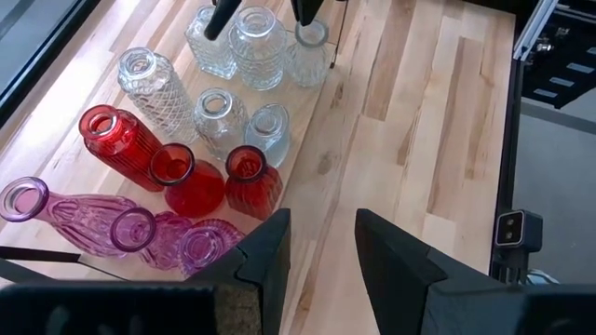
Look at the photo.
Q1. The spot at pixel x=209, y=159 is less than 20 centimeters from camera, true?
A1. nope

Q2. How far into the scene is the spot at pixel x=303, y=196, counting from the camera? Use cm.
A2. roughly 42.5 centimeters

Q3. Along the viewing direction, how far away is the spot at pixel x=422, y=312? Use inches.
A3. roughly 2.4 inches

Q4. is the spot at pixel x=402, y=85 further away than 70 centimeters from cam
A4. nope

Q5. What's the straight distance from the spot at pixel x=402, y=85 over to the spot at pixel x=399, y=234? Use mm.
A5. roughly 464 millimeters

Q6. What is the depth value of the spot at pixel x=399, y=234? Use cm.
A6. roughly 8.2 centimeters

